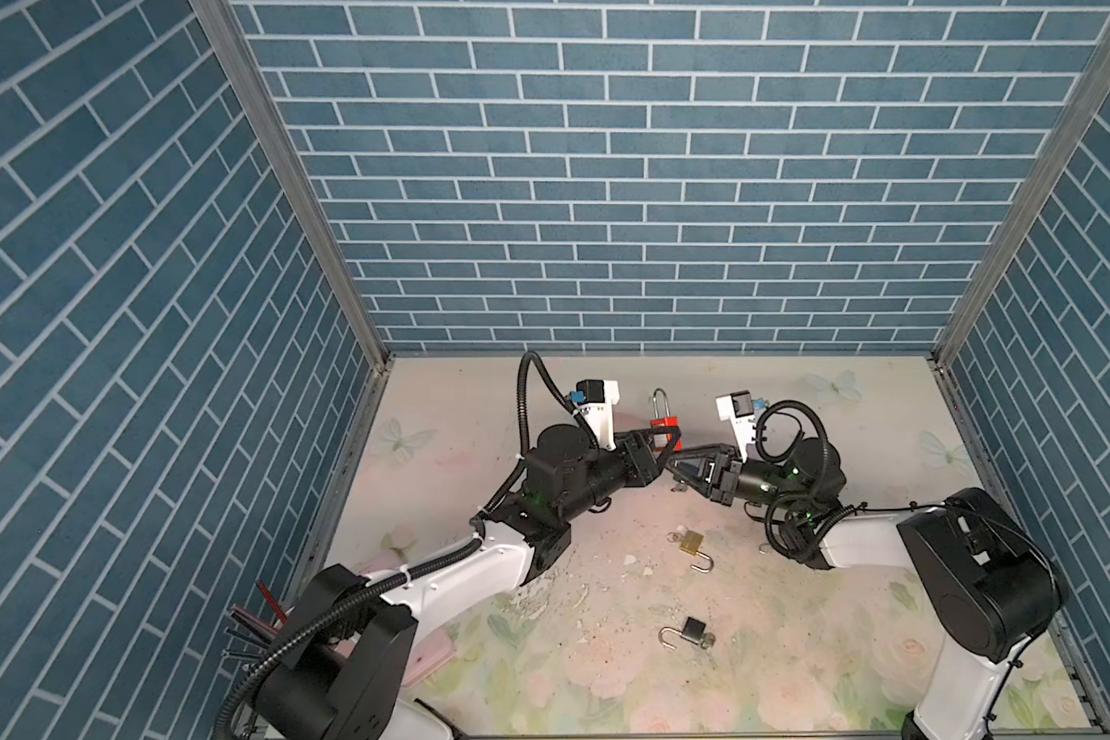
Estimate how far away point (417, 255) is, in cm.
108.1
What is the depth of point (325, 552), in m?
0.96
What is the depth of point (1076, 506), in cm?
90.9
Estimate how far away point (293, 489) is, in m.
0.97
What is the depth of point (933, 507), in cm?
57.4
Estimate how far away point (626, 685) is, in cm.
82.7
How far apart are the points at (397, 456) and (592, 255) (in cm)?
51.0
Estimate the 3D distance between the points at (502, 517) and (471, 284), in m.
0.63
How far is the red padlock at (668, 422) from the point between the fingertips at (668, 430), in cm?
2.5
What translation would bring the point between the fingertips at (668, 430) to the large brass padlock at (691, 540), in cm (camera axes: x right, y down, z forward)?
4.5, 18.1, 14.5
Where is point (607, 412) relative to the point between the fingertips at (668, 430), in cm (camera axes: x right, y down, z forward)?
-7.9, -2.6, -7.0
